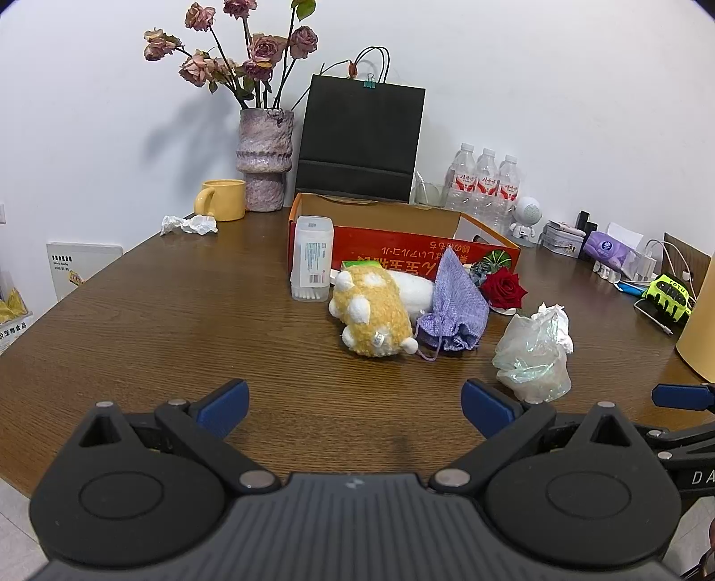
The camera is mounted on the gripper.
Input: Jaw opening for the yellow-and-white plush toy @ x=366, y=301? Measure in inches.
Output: About 2 inches.
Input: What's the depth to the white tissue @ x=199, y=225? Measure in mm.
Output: About 560 millimetres.
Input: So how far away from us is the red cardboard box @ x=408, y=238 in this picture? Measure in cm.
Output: About 42 centimetres.
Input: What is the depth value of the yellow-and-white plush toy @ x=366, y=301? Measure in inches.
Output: About 11 inches.
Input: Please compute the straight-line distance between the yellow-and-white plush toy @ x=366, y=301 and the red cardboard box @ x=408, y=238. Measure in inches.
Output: About 7 inches.
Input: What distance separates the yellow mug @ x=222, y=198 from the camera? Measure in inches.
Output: About 24 inches.
